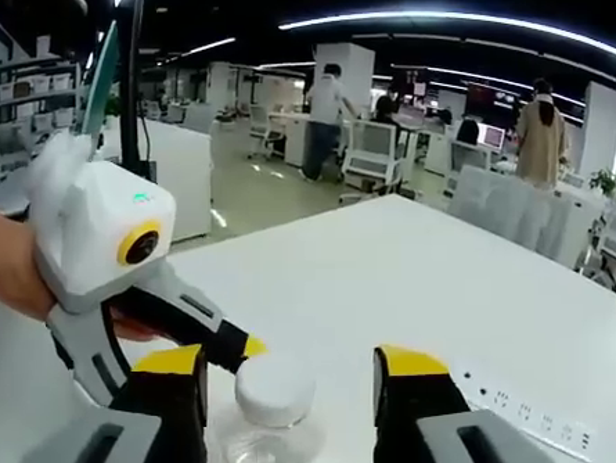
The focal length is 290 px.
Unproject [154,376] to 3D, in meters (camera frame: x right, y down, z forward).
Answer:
(-0.047, 0.047, 0.075)

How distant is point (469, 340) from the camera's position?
363mm

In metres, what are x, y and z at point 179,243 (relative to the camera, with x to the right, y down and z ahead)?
(-0.940, 0.093, 1.999)

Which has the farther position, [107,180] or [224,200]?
[224,200]

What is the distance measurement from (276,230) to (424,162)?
5.313 metres

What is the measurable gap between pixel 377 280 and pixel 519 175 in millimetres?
2363

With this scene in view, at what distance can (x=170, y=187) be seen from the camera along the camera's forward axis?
1.773 m

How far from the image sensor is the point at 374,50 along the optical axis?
16.338ft

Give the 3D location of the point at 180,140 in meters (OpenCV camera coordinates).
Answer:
(-0.821, -0.588, 1.704)

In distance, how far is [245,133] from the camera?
189.53 inches

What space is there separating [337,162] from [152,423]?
12.627ft

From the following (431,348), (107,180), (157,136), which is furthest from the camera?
(157,136)

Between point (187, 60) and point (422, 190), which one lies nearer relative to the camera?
point (422, 190)

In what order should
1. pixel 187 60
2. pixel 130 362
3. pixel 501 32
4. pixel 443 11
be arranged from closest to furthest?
pixel 130 362, pixel 443 11, pixel 501 32, pixel 187 60

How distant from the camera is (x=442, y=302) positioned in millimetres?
444

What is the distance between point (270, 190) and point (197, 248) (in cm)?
280.7

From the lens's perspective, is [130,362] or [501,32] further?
[501,32]

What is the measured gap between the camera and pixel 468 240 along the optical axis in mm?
690

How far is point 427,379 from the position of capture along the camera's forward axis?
76mm

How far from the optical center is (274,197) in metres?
3.103

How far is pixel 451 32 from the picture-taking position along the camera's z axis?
12.225 feet

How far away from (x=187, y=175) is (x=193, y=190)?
123 mm

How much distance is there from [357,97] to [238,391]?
5.493 meters
